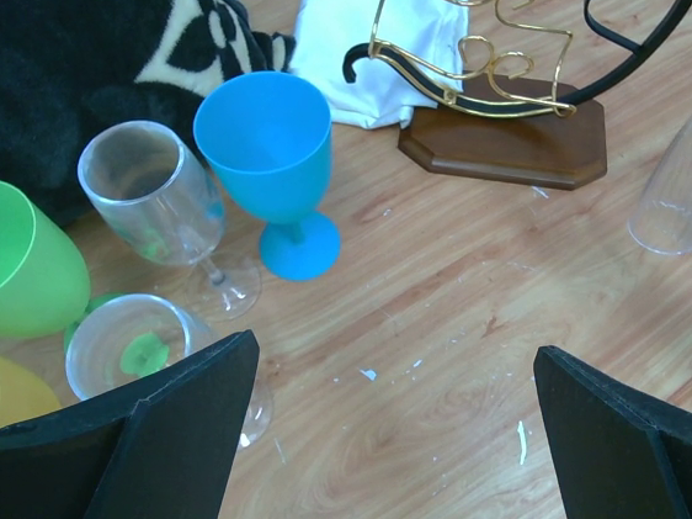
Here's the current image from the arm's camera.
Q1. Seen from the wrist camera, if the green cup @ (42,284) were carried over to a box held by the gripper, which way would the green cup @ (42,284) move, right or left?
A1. Right

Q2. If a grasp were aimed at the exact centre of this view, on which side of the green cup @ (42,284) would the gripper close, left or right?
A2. Right

